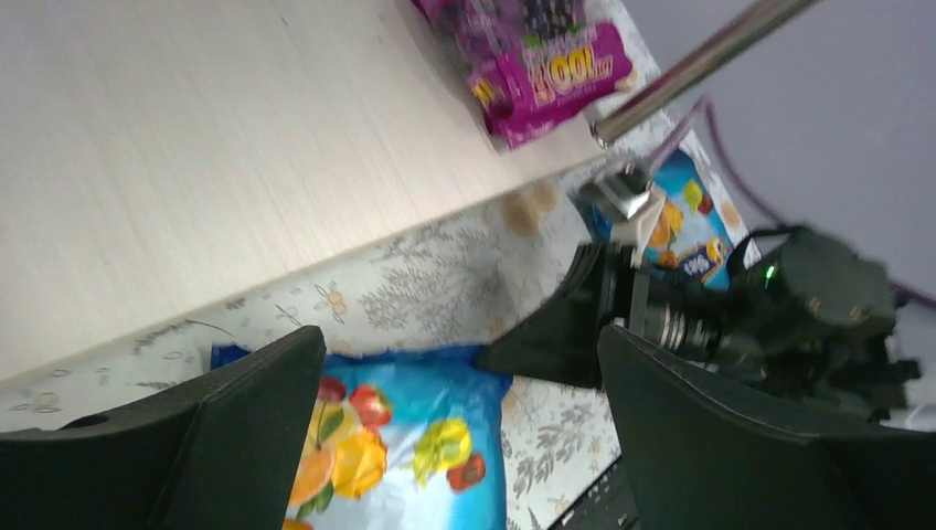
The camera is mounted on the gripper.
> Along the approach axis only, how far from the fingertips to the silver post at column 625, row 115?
286 mm
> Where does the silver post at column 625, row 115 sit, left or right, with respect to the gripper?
right
